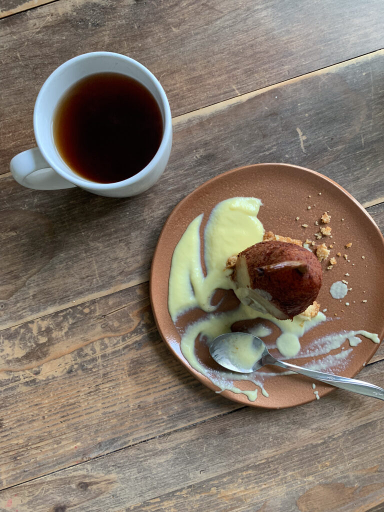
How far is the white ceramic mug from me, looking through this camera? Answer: ~0.318 m
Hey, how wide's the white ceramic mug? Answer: ~0.093 m
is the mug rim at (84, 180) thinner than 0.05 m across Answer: no
